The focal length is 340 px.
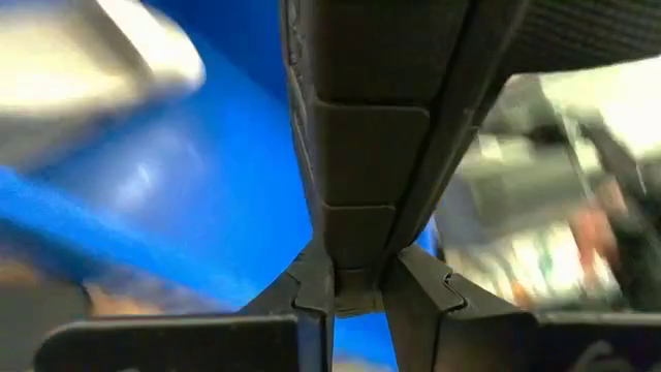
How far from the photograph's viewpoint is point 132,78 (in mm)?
342

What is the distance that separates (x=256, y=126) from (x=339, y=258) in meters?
0.515

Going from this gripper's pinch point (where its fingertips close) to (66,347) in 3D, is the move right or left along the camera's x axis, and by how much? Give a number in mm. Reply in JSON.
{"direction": "left", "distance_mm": 38}

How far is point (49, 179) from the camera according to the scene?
1.095ft

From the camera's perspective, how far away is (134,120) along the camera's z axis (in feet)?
1.354

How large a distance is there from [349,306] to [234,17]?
55.0cm

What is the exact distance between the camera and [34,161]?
324 mm

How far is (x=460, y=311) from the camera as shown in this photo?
0.191 ft

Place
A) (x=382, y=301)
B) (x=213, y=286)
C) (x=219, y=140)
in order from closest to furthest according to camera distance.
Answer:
(x=382, y=301), (x=213, y=286), (x=219, y=140)

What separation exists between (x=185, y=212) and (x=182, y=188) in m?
0.032

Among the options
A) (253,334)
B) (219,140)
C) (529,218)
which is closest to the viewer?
(253,334)

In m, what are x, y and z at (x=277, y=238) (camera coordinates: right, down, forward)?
(-0.086, 0.076, 0.517)

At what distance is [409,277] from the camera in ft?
0.242

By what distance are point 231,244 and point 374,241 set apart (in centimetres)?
40.6

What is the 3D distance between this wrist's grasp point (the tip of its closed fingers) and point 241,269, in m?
0.382

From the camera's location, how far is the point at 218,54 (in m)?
0.568

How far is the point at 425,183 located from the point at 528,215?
214.4 centimetres

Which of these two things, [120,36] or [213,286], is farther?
[120,36]

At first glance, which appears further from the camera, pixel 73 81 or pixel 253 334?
pixel 73 81

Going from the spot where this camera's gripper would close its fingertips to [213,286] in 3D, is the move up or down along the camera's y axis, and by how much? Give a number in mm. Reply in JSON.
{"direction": "down", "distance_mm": 47}

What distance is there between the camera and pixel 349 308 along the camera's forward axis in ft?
0.339

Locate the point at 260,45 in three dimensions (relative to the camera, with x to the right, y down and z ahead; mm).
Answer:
(-121, -240, 560)

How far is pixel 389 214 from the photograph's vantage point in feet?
0.241

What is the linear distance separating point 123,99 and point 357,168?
37.7 cm

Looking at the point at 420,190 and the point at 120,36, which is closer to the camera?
the point at 420,190

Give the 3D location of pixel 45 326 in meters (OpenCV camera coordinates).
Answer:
(-0.245, 0.117, 0.282)

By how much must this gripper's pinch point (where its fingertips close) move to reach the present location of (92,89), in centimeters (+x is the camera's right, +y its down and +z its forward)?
(-24.0, -11.4, 20.7)
